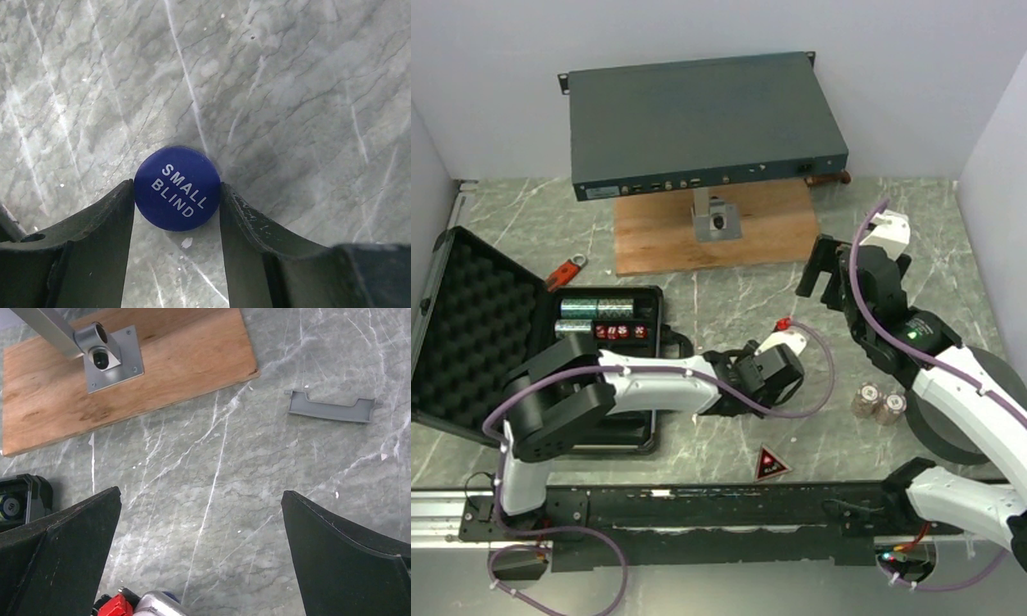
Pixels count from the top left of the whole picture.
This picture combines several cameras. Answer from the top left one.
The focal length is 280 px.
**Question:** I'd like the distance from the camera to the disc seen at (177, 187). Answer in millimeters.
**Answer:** 148 mm

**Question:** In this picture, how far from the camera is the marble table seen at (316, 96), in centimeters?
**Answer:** 14.0 cm

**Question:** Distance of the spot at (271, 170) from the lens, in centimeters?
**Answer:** 15.0 cm

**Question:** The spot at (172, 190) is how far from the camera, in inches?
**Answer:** 5.8 in

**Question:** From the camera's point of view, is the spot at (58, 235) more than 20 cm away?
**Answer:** no

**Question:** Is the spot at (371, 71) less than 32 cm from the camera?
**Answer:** yes

